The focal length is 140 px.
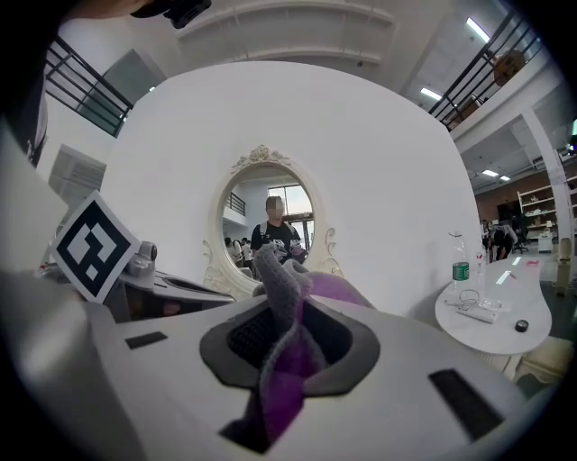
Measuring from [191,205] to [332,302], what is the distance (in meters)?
0.797

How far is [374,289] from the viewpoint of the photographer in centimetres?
54.6

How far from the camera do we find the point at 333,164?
612 millimetres

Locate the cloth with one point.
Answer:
(288, 361)

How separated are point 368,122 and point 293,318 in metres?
1.035

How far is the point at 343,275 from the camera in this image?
55.2 centimetres

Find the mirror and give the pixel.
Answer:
(271,226)

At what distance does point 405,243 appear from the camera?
1.857 ft

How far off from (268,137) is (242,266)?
0.671m

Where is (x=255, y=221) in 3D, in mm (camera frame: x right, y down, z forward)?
(-175, -35, 654)

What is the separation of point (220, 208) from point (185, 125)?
2.545 feet

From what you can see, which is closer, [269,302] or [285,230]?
[269,302]

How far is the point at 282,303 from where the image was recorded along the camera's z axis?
0.082m

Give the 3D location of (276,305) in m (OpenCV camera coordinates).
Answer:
(-0.010, 0.052, 0.084)

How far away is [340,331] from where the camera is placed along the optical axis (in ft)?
0.199

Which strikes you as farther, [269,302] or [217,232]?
[217,232]

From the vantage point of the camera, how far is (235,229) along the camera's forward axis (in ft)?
2.118

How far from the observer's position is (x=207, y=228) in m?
0.601
